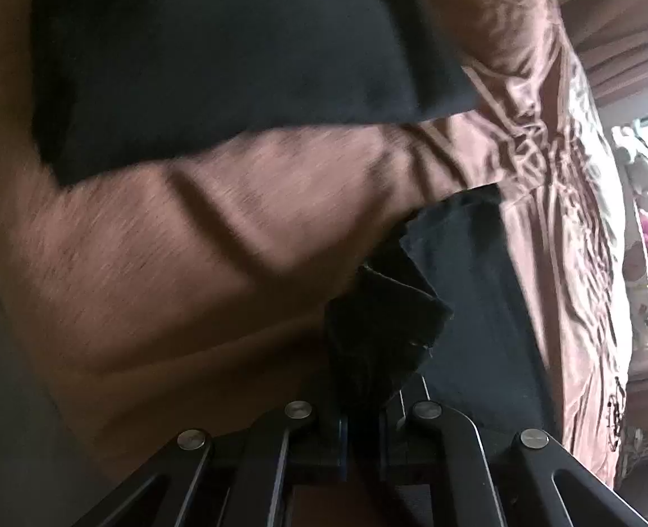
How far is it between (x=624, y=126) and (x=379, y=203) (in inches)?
67.04

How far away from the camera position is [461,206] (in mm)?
232

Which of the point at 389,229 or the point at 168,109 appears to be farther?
the point at 389,229

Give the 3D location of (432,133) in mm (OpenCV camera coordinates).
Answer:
(86, -104, 253)

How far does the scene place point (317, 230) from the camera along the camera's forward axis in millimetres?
167

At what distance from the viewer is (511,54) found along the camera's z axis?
0.347 m

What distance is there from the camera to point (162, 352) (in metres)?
0.107

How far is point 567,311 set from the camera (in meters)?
0.429

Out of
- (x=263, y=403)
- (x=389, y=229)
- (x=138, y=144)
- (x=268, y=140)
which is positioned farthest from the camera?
(x=389, y=229)

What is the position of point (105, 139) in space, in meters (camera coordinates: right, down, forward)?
(-0.058, -0.031, 0.073)

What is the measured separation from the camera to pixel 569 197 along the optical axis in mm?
622

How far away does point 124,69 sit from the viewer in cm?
7.2

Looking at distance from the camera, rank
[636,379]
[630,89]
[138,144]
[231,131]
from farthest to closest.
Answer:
[636,379] → [630,89] → [231,131] → [138,144]

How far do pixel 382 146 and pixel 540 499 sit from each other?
21.8 centimetres

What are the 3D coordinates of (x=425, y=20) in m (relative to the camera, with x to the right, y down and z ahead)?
(0.075, -0.189, 0.212)

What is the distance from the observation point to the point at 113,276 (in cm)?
10.0

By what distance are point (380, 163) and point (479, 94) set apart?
0.241m

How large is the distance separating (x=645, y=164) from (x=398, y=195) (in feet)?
5.387

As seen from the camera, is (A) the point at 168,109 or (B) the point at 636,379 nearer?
(A) the point at 168,109

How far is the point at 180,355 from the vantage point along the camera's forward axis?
0.111 metres

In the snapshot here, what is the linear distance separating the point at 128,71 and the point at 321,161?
0.120m

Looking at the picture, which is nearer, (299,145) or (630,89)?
(299,145)

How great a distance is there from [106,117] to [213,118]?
34mm
